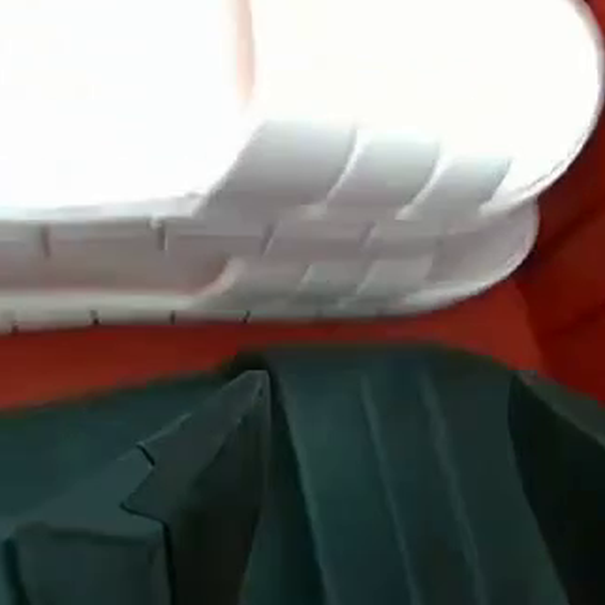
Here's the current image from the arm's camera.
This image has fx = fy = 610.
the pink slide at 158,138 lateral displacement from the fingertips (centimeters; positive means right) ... -5.0
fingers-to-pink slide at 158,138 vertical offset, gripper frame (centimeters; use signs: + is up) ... 3.9
